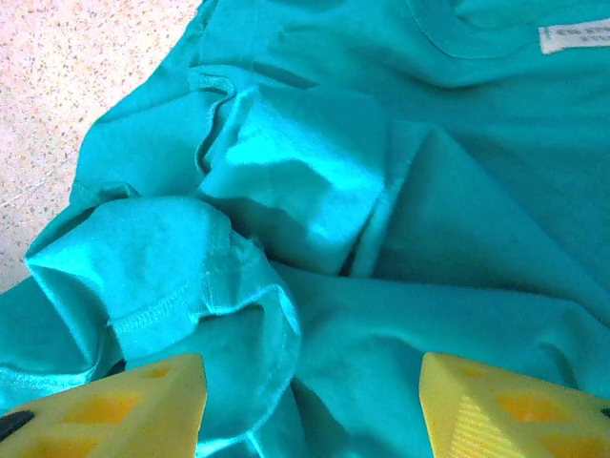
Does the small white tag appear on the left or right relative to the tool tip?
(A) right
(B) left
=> (A) right
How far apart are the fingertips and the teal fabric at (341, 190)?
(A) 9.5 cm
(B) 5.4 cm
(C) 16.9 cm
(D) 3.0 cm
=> (B) 5.4 cm
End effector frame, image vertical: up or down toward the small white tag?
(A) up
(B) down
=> (A) up
